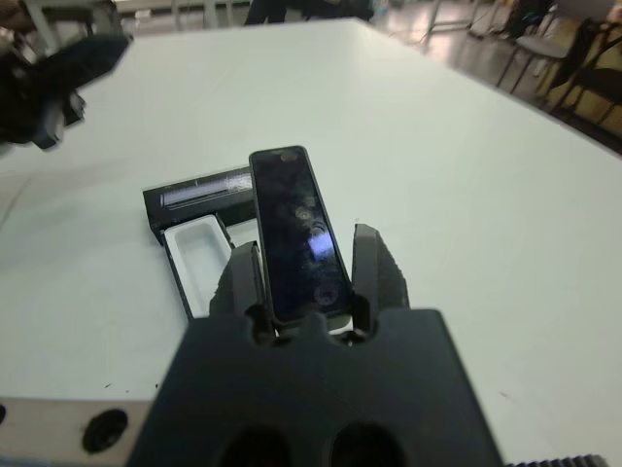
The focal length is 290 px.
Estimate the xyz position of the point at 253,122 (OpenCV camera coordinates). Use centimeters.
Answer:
(-9.9, -18.6, 42.2)

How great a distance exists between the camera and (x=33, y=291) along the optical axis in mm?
231

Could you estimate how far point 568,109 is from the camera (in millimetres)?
2350

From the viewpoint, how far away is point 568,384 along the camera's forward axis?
20.5cm

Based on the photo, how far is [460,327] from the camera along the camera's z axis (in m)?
0.230

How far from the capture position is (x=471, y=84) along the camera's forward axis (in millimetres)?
560

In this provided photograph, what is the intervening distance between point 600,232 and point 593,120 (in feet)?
9.627

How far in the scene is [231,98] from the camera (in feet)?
1.535

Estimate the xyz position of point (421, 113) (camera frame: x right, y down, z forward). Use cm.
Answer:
(16.3, -22.1, 46.8)

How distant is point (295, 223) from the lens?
117 millimetres

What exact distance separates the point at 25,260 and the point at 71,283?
58mm

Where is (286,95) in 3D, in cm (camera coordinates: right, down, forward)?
(-5.9, -25.9, 48.7)

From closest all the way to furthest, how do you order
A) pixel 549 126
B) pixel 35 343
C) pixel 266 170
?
1. pixel 266 170
2. pixel 35 343
3. pixel 549 126

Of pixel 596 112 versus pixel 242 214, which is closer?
pixel 242 214

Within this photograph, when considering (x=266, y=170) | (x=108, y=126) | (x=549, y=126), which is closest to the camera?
(x=266, y=170)

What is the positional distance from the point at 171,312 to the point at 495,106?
0.582 metres

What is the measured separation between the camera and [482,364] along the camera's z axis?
212 millimetres

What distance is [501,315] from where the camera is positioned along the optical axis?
9.39 inches

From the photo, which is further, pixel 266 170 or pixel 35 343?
pixel 35 343

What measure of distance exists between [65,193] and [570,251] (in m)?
0.530

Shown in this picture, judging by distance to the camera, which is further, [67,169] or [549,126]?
[549,126]

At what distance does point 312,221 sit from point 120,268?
21.8cm

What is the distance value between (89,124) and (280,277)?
46.5 cm
